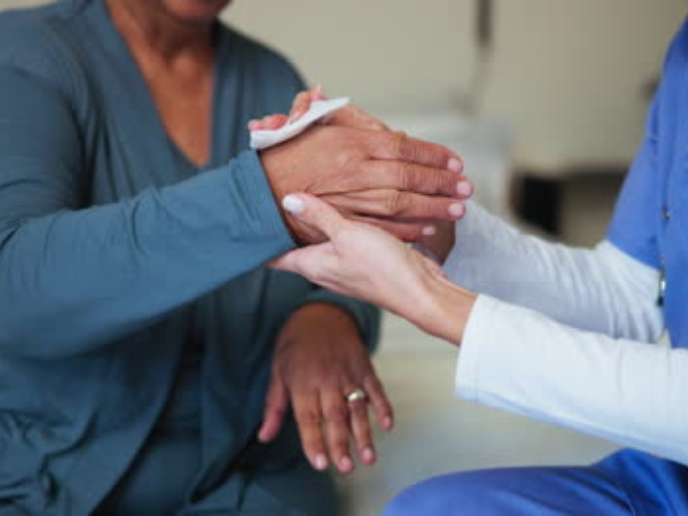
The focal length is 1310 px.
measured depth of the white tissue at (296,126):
38.4 inches.
